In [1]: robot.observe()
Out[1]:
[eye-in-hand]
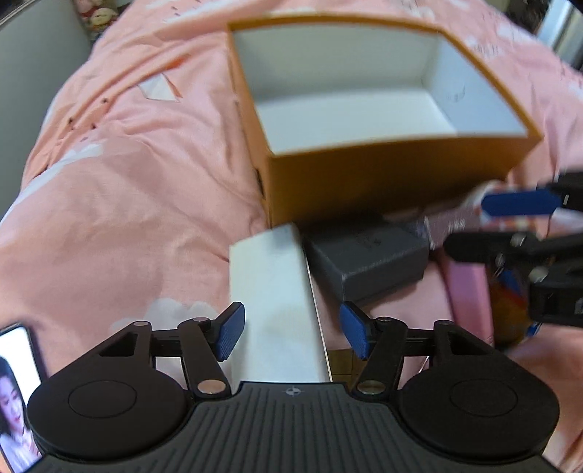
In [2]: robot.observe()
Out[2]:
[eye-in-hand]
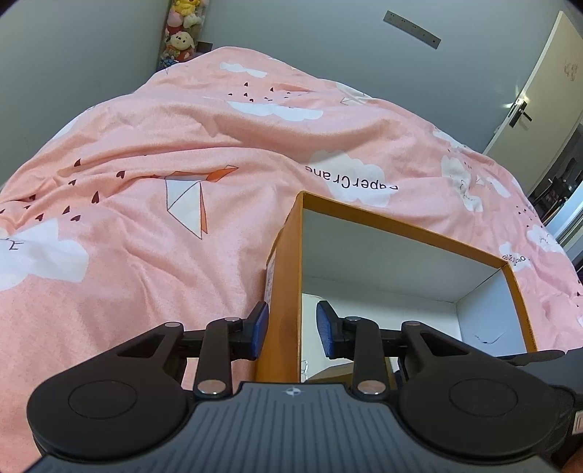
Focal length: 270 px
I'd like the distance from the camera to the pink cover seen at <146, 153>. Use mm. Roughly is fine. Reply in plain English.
The range from the camera to the pink cover seen at <146, 153> is 290 millimeters.
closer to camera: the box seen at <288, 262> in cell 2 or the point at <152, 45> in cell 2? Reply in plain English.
From the camera's viewpoint, the closer of the box seen at <288, 262> in cell 2 and the point at <152, 45> in cell 2 is the box seen at <288, 262> in cell 2.
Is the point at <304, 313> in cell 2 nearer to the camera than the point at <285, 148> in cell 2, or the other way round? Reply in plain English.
When the point at <285, 148> in cell 2 and the point at <304, 313> in cell 2 are compared by distance to the camera, the closer is the point at <304, 313> in cell 2.
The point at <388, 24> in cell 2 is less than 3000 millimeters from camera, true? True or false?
True.
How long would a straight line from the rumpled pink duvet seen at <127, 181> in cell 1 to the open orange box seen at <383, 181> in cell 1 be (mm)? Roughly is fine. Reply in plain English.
The estimated distance from the open orange box seen at <383, 181> in cell 1 to the rumpled pink duvet seen at <127, 181> in cell 1 is 209 millimeters.
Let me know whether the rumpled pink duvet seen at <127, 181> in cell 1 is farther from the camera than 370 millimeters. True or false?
False.
